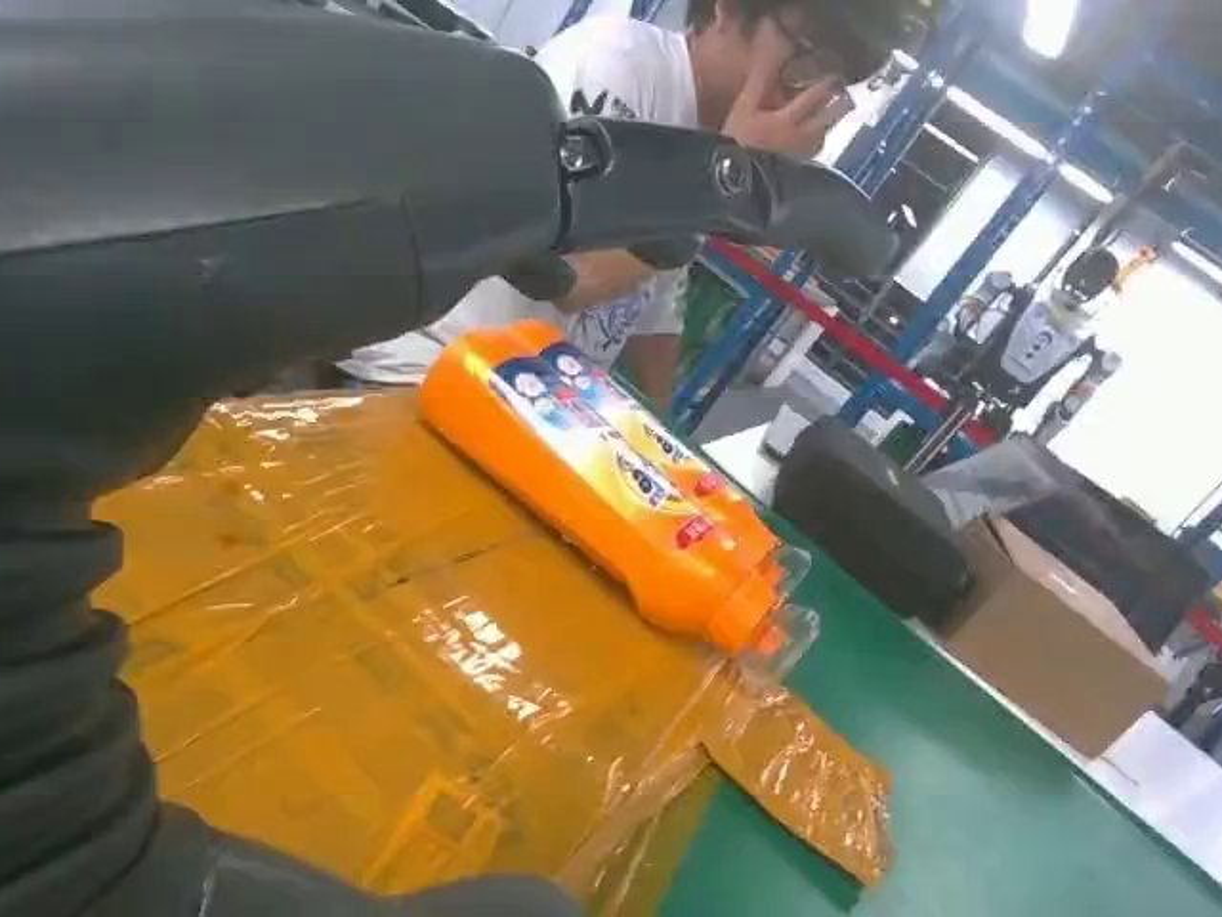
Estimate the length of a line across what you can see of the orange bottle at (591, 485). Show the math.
Physical size ≈ 29.7 cm
Edges: (433, 365), (804, 647)
Size in the image = √((804 - 433)² + (647 - 365)²) = 466 px
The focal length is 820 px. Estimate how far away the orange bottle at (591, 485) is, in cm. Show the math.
Depth = focal length · physical size / size in the image = 820 · 29.7 / 466 = 52.3 cm
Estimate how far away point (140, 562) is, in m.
0.313
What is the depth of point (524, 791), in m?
0.340
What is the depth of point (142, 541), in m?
0.322
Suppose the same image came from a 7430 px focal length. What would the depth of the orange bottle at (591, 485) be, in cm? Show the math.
Depth = focal length · physical size / size in the image = 7430 · 29.7 / 466 = 473.5 cm
